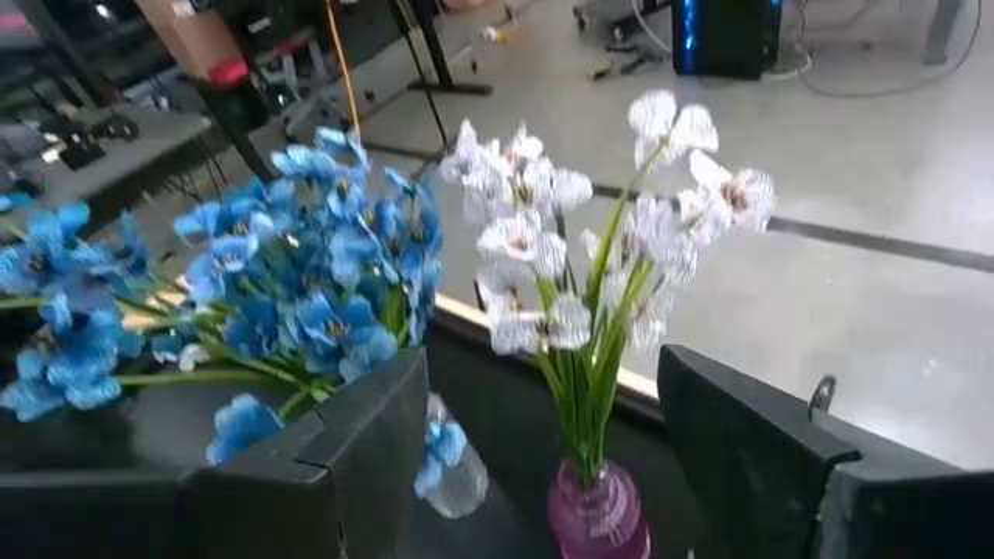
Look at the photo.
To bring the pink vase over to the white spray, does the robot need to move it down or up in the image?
up
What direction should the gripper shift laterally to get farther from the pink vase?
left
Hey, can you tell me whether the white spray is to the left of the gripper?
nope
